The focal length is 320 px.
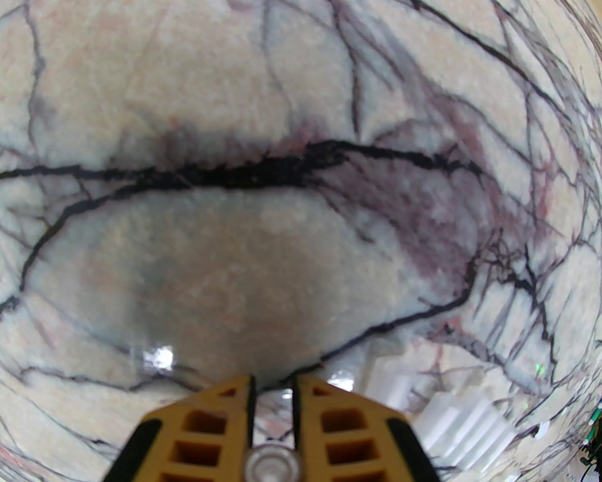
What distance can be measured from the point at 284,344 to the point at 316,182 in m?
0.049

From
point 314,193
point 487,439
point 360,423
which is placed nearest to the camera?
point 360,423

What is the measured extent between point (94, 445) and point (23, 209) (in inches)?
3.99

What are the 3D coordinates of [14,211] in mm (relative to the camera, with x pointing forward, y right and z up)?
(76, -86, 7)

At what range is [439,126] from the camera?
86 mm

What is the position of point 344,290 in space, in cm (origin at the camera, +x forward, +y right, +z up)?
(9.1, 2.1, -1.7)

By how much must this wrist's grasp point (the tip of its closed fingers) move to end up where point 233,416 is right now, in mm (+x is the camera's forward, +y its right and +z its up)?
(-27, -4, 2)

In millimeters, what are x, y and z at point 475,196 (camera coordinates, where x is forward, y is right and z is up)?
(91, 70, 12)

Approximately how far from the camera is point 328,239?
0.289ft

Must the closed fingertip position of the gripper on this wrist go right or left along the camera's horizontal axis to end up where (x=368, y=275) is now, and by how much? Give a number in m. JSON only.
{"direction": "right", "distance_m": 0.034}

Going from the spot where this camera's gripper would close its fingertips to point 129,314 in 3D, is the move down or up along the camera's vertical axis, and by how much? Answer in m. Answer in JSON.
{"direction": "up", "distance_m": 0.020}

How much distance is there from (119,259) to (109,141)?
34 mm

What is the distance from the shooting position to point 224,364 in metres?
0.091

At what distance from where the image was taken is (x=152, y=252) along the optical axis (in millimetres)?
84

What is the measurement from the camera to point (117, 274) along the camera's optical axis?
8.3cm

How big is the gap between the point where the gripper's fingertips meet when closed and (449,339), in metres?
0.072

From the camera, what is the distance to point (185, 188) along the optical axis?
8.2 centimetres

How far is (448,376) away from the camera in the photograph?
10.3 cm

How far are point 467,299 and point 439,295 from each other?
1.5 centimetres

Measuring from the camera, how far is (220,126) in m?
0.080

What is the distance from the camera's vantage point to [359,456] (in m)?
0.058

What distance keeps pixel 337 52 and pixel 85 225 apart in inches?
3.54

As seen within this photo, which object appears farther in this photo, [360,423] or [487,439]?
[487,439]

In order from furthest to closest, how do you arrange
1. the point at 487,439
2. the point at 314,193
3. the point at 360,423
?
the point at 487,439, the point at 314,193, the point at 360,423

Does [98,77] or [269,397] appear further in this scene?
[269,397]

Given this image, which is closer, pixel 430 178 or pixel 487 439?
pixel 430 178

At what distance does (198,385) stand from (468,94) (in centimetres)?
13.6
